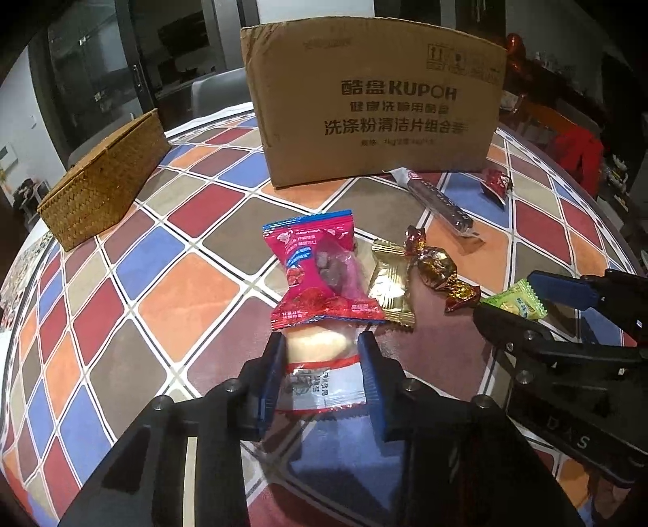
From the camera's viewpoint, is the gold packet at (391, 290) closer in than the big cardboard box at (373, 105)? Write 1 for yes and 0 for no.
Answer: 1
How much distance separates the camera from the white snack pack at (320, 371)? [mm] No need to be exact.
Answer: 111 millimetres
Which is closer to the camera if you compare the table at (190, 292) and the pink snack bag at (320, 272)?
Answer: The pink snack bag
